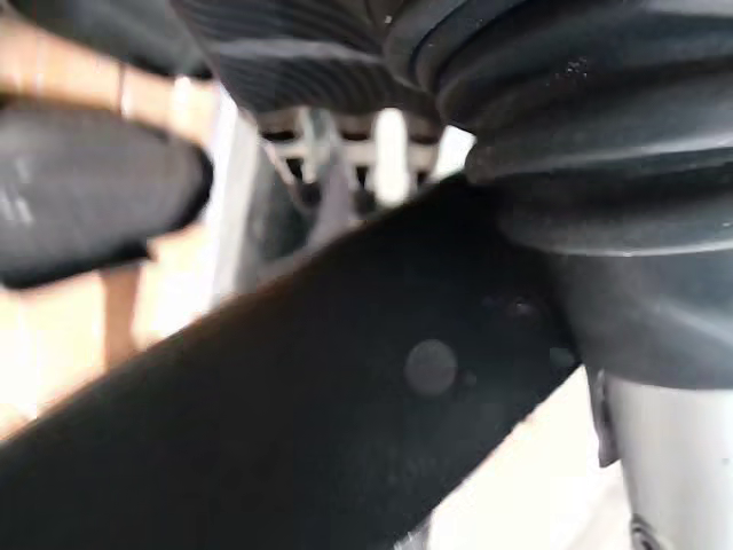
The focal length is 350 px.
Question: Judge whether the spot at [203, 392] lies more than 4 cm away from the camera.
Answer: Yes.

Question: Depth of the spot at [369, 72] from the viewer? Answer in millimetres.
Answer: Approx. 82 mm.

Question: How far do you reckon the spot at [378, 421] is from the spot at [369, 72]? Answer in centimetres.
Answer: Approx. 7.8 cm.

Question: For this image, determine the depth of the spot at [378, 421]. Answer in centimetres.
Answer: Approx. 6.6 cm.

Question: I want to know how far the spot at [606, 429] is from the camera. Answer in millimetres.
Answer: Approx. 81 mm.

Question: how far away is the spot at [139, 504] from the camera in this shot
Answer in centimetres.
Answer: Approx. 5.5 cm.

